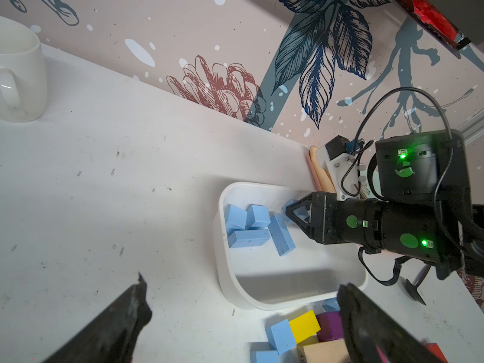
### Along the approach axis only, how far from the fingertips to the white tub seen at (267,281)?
0.145 m

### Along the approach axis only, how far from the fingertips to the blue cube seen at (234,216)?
0.193 m

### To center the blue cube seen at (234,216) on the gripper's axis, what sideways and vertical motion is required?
0.009 m left; 0.104 m down

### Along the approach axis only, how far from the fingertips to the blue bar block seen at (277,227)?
0.211 m

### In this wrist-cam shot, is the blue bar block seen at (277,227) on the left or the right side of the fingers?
right

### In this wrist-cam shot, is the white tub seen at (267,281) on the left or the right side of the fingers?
right

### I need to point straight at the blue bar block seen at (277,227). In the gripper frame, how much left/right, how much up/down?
0.063 m right; 0.140 m down

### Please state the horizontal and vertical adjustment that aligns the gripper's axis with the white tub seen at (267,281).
0.040 m right; 0.181 m down

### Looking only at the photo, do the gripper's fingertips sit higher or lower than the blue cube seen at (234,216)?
lower

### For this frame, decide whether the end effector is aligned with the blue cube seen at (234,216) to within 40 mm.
no

